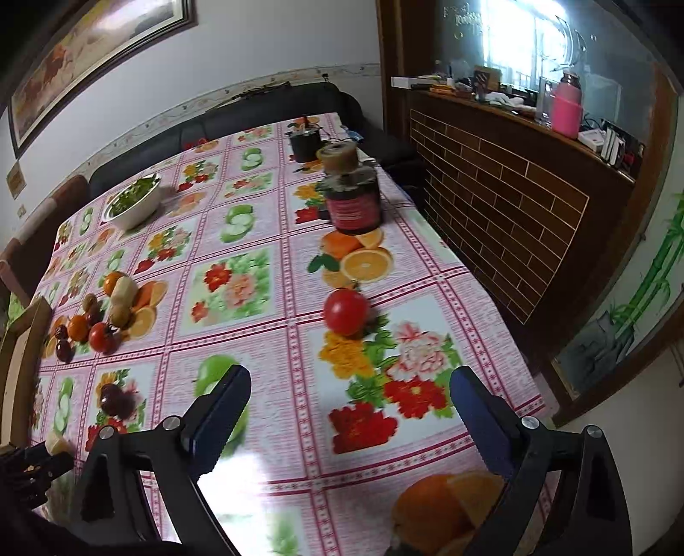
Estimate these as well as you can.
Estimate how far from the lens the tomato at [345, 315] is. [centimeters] approx. 17.6 centimetres
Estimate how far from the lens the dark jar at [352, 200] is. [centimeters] approx. 23.6 centimetres
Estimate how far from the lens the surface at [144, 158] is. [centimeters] approx. 104.9 centimetres
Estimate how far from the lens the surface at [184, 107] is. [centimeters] approx. 110.9 centimetres
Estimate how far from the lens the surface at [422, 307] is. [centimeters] approx. 19.2 centimetres
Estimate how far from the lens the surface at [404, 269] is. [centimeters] approx. 22.0 centimetres
